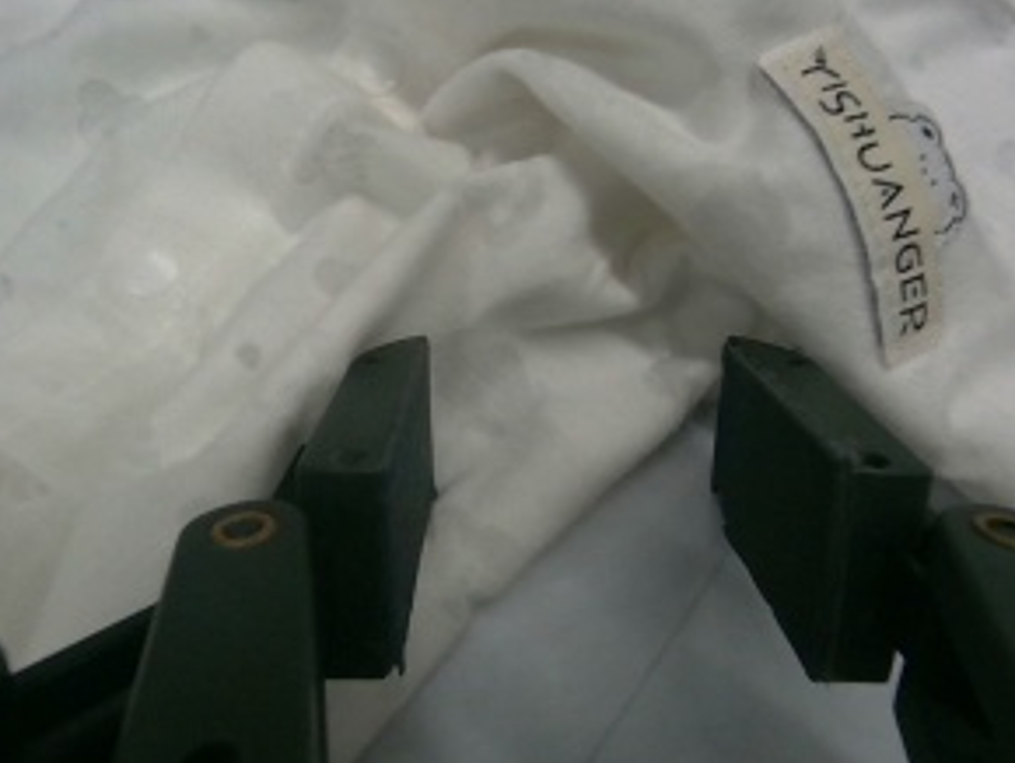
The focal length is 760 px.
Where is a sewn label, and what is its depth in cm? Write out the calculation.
Pixel: (876, 201)
Edge pixels: (821, 32), (940, 312)
Size in the image = √((940 − 821)² + (312 − 32)²) = 304 px
Actual size ≈ 3.2 cm
Distance from the camera = focal length × actual size ÷ size in the image = 760 × 3.2 ÷ 304 = 8.0 cm
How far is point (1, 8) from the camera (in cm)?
14.5
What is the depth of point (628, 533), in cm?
10.7
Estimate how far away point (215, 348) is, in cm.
9.5
